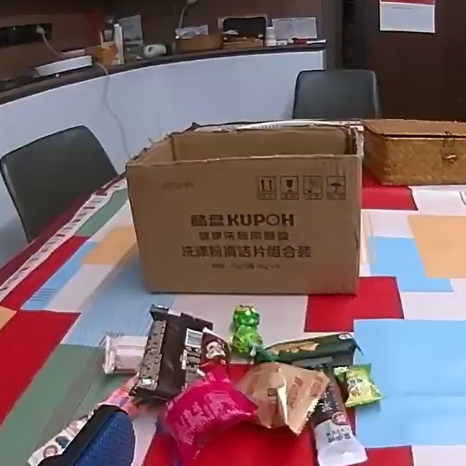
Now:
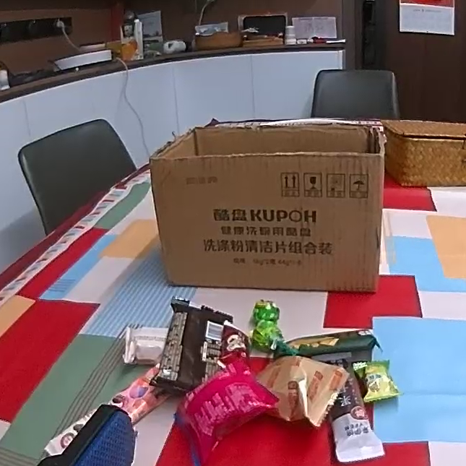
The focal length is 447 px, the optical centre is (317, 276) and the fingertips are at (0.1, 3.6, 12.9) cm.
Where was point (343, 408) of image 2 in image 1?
[324, 414]
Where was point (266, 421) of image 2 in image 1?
[246, 429]
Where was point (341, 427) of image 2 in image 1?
[322, 433]
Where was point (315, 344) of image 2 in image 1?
[295, 349]
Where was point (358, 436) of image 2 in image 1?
[340, 441]
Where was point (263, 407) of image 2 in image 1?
[242, 414]
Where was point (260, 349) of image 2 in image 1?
[240, 355]
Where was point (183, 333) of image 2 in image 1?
[162, 341]
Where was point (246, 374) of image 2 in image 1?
[225, 382]
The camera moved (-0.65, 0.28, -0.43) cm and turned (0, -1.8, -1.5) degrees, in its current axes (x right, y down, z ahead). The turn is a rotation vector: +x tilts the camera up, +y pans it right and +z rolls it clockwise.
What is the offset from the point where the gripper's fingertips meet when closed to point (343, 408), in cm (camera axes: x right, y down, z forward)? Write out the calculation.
Same point in image 1: (324, 414)
Lens distortion: small
Without the rotation = (324, 414) rotated by (0, 1.8, 1.5) degrees = (334, 414)
Parallax in x = 334 − 343 = -9 px, too small to triangulate
Depth ≈ 30.6 cm
Right of the camera ≈ 1.9 cm
Down from the camera ≈ 9.4 cm
Offset = (right, down, depth) − fingertips = (1.9, 9.4, 30.6) − (0.1, 3.6, 12.9) = (1.8, 5.8, 17.7) cm
Between the fingers? no
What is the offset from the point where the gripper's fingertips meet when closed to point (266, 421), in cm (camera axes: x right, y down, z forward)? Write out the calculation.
Same point in image 1: (246, 429)
Lens distortion: small
Without the rotation = (246, 429) rotated by (0, 1.8, 1.5) degrees = (256, 427)
Parallax in x = 256 − 266 = -10 px
Pixels from centre = 256 − 317 = -61 px
Depth = (focal length × move right − pixels from centre × move ahead) ÷ parallax = (447 × (-0.65) − (-61) × (-0.43)) ÷ (-10) = (-290.55 − 26.23) ÷ (-10) = -316.78 ÷ (-10) = 31.7 cm
Right of the camera ≈ -3.8 cm
Down from the camera ≈ 10.8 cm
Offset = (right, down, depth) − fingertips = (-3.8, 10.8, 31.7) − (0.1, 3.6, 12.9) = (-3.9, 7.2, 18.8) cm
Between the fingers? no
